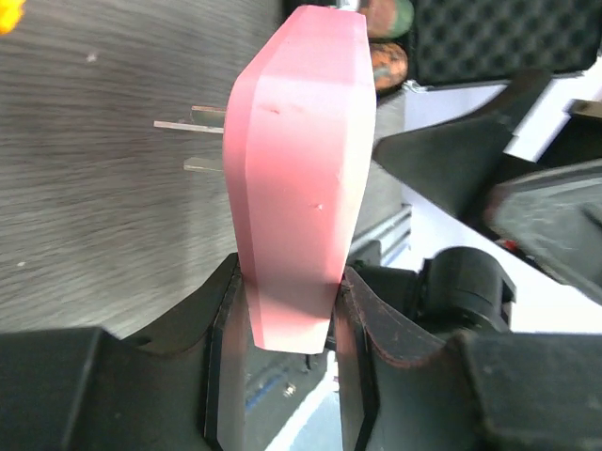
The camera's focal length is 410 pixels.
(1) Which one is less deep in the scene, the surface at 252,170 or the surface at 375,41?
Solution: The surface at 252,170
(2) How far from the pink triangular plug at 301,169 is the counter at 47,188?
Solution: 10.3 centimetres
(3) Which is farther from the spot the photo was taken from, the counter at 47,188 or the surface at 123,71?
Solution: The surface at 123,71
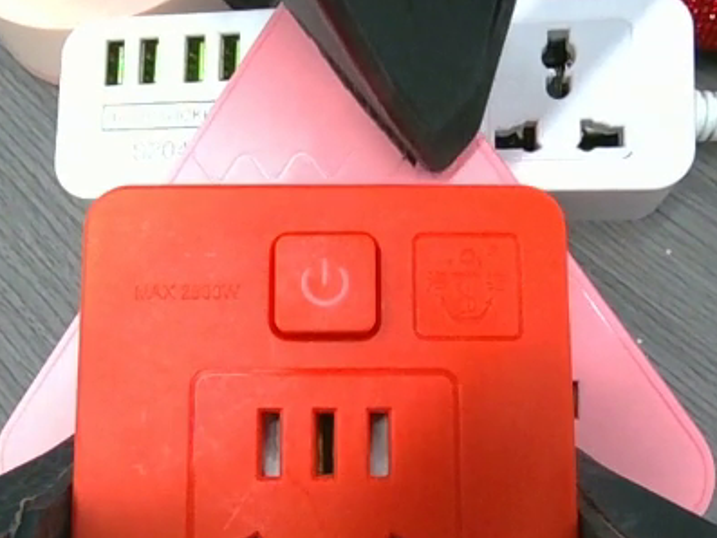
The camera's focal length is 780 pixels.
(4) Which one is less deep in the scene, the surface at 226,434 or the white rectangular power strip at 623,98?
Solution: The surface at 226,434
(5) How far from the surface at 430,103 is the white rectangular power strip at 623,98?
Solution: 7.4 centimetres
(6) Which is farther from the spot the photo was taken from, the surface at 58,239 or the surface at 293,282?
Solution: The surface at 58,239
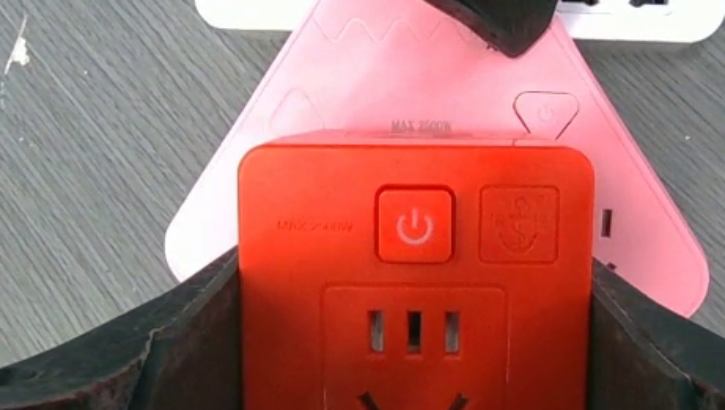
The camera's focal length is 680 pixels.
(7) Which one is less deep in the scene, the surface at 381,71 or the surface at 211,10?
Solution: The surface at 381,71
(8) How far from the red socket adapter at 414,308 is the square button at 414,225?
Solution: 1.4 centimetres
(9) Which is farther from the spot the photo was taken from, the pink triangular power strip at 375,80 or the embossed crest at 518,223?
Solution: The pink triangular power strip
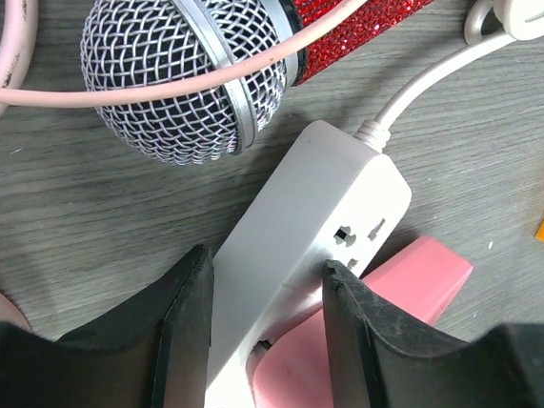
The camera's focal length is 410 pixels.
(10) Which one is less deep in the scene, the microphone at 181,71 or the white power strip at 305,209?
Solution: The microphone
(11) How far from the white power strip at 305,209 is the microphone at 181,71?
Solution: 6.5 centimetres
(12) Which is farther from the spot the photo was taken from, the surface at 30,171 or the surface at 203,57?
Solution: The surface at 30,171
